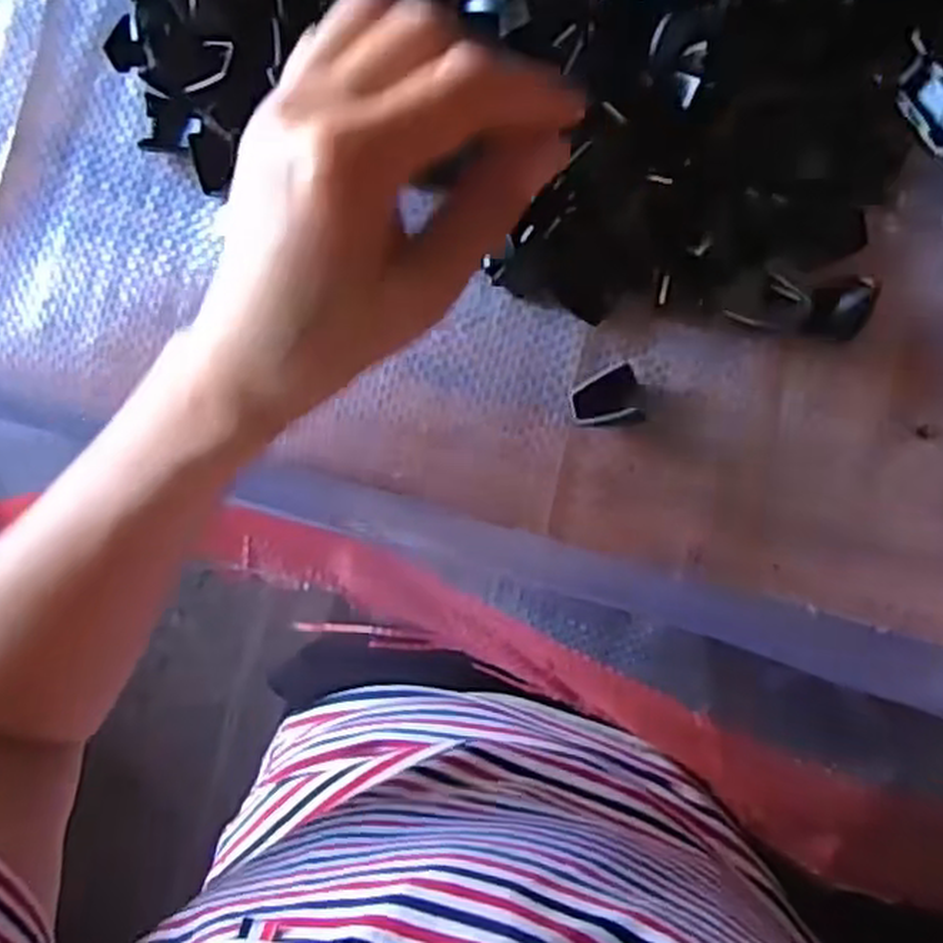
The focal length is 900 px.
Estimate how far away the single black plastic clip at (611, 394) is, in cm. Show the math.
Edges: (570, 394), (642, 394)
Physical size: about 2.5 cm
Size in pixels = 642 - 570 = 72 px
Depth = focal length * physical size / size in pixels = 900 * 2.5 / 72 = 31.2 cm
